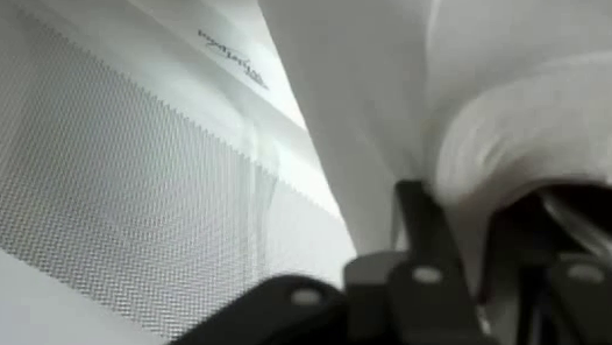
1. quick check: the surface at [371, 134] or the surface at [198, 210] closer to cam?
The surface at [371, 134].
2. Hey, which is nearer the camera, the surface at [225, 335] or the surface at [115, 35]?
The surface at [225, 335] is closer to the camera.
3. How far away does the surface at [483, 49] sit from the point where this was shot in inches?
Looks like 6.3 inches.
